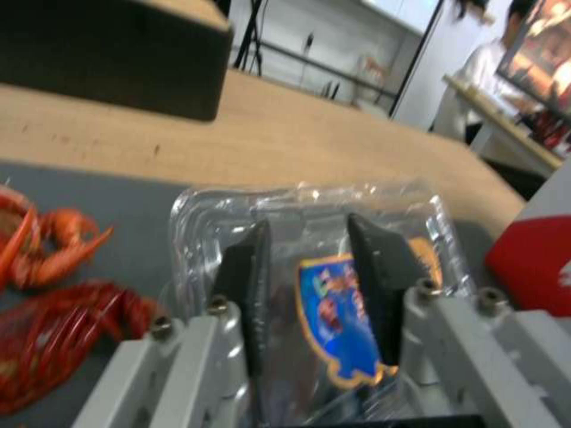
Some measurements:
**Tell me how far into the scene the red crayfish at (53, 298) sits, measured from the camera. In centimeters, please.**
12.6 centimeters

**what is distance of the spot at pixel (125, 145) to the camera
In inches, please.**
9.8 inches

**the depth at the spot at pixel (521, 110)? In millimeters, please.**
1419 millimeters

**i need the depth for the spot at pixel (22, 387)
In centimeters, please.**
11.2 centimeters

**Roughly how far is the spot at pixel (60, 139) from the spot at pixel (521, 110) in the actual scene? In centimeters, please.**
183.9 centimeters

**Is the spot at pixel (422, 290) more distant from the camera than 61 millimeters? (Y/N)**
Y

